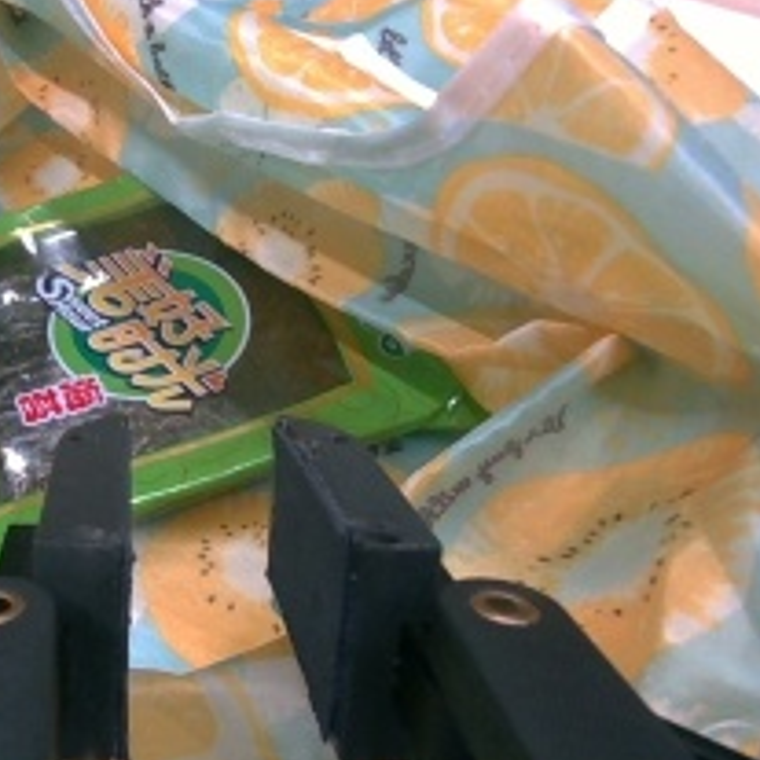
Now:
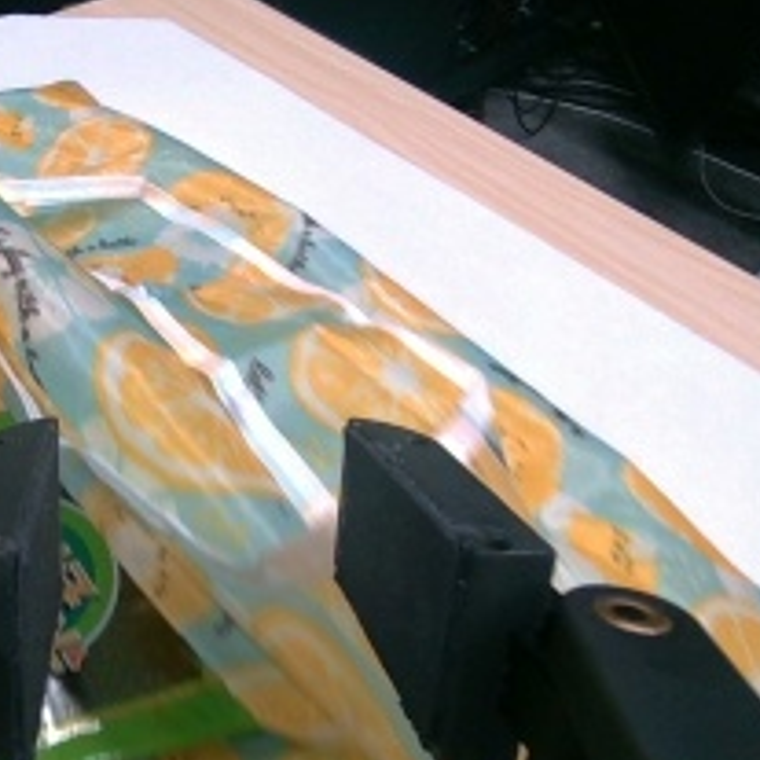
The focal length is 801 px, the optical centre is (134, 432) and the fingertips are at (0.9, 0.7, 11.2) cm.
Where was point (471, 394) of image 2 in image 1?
[624, 2]
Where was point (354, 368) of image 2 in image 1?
[492, 15]
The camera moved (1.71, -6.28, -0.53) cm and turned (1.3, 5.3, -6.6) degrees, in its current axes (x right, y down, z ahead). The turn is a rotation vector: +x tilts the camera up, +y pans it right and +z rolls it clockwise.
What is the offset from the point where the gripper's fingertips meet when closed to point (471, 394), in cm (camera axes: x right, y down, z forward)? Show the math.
Match in image 1: (624, 2)
Lens distortion: small
Without the rotation = (624, 2) rotated by (-1.3, -5.3, 6.6) degrees = (564, 98)
Shift in y = 98 - 394 = -296 px
Pixels from centre = 98 - 432 = -334 px
Depth = (focal length × move down - pixels from centre × move ahead) / shift = (801 × (-6.28) - (-334) × (-0.53)) / (-296) = (-5030.28 - 177.02) / (-296) = -5207.3 / (-296) = 17.6 cm
Right of the camera = (x - centre x) × depth / focal length = (471 - 134) × 17.6 / 801 = 7.4 cm
Down from the camera = (y - centre y) × depth / focal length = (394 - 432) × 17.6 / 801 = -0.8 cm
From the fingertips = (right, down, depth) - fingertips = (7.4, -0.8, 17.6) - (0.9, 0.7, 11.2) = (6.5, -1.5, 6.4) cm
Between the fingers? no
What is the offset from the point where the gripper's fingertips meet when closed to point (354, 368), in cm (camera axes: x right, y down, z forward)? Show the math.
Match in image 1: (492, 15)
Lens distortion: small
Without the rotation = (492, 15) rotated by (-1.3, -5.3, 6.6) degrees = (445, 90)
Shift in y = 90 - 368 = -278 px
Pixels from centre = 90 - 432 = -342 px
Depth = (focal length × move down - pixels from centre × move ahead) / shift = (801 × (-6.28) - (-342) × (-0.53)) / (-278) = (-5030.28 - 181.26) / (-278) = -5211.54 / (-278) = 18.7 cm
Right of the camera = (x - centre x) × depth / focal length = (354 - 134) × 18.7 / 801 = 5.1 cm
Down from the camera = (y - centre y) × depth / focal length = (368 - 432) × 18.7 / 801 = -1.5 cm
From the fingertips = (right, down, depth) - fingertips = (5.1, -1.5, 18.7) - (0.9, 0.7, 11.2) = (4.2, -2.2, 7.5) cm
Between the fingers? no
